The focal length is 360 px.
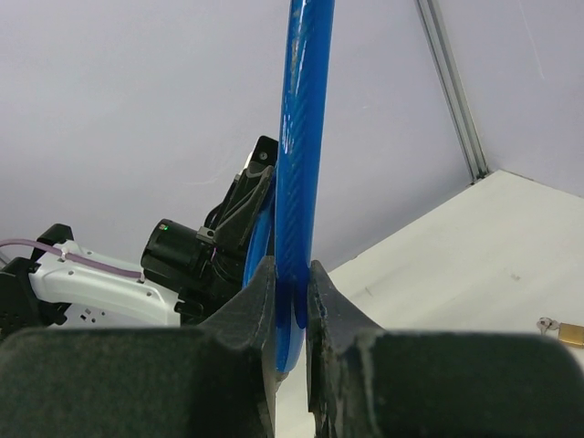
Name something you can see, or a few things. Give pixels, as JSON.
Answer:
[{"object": "cable", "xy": [301, 137]}]

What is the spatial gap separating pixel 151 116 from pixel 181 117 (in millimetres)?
56

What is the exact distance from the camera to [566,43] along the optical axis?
1.647ft

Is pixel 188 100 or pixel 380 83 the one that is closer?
pixel 188 100

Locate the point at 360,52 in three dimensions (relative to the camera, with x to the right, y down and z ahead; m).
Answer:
(0.134, -0.348, 0.723)

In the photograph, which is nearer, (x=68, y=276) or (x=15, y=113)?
(x=68, y=276)

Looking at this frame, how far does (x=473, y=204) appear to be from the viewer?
0.772 meters

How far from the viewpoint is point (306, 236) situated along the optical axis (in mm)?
111

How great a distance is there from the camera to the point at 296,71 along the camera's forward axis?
0.299 ft

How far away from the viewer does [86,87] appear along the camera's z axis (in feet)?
2.132

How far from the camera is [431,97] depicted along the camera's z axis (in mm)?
790

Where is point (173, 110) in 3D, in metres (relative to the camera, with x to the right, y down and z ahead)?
(-0.237, -0.220, 0.696)

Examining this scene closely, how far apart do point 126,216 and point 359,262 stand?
0.516m

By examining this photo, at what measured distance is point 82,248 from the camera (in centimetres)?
42.4

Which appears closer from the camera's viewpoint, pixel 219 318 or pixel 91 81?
pixel 219 318

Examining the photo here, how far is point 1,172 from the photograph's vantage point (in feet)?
2.218

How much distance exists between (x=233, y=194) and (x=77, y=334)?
0.276m

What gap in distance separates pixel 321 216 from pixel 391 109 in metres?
0.285
